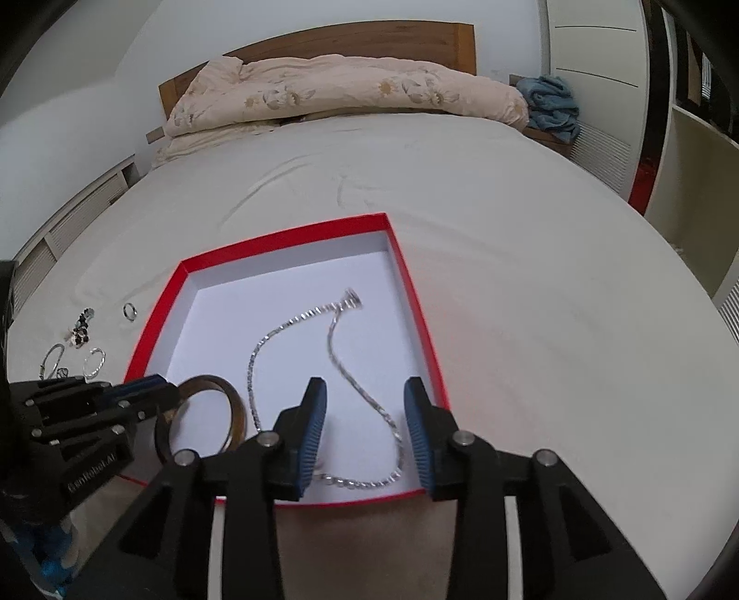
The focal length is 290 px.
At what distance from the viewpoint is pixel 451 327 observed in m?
0.192

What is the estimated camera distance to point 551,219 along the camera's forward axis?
11.58 inches

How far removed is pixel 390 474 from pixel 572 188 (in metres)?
0.530

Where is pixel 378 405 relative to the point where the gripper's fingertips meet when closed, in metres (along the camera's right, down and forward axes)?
(0.006, 0.017, 0.023)

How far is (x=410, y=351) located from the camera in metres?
0.174

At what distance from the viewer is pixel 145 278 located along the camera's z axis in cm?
28.5

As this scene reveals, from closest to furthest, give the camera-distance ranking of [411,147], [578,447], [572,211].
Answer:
1. [578,447]
2. [572,211]
3. [411,147]

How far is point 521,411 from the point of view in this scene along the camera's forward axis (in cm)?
14.3

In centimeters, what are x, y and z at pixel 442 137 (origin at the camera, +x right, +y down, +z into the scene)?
(18.9, -42.7, 58.9)

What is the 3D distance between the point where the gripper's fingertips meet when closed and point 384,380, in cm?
3.6

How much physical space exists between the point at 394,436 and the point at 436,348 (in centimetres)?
6.6

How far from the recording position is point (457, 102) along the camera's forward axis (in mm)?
809

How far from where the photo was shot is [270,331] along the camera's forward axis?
0.201m

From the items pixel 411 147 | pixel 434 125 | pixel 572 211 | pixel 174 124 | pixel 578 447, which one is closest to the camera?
pixel 578 447

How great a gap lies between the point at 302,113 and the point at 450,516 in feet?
4.100

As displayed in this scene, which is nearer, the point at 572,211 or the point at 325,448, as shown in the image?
the point at 325,448

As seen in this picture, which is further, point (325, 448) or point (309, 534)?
point (325, 448)

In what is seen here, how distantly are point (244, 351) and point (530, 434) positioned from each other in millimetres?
196

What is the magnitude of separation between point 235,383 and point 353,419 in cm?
8.5

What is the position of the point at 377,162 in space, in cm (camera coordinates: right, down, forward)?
(2.1, -26.3, 45.6)

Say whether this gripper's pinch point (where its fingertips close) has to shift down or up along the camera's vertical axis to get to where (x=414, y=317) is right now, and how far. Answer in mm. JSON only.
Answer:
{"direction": "up", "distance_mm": 32}

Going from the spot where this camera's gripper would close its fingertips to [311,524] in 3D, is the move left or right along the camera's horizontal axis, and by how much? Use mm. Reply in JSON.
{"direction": "left", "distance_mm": 28}

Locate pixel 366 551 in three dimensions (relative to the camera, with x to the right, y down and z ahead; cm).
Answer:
(0.0, 11.4, 9.8)

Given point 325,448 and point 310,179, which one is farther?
point 310,179

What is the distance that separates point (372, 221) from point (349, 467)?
18.0 cm

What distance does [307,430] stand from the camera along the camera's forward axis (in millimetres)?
84

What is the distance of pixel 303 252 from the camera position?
0.779 ft
